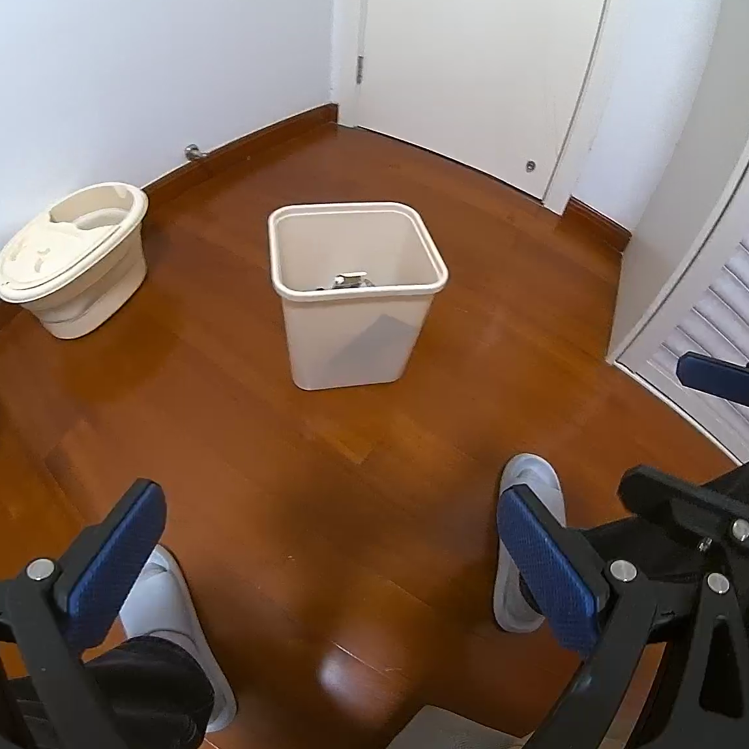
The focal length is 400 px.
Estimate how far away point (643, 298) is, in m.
0.689
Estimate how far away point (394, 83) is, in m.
1.168
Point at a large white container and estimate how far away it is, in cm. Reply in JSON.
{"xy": [348, 336], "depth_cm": 58.6}
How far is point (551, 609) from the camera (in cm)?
7.3
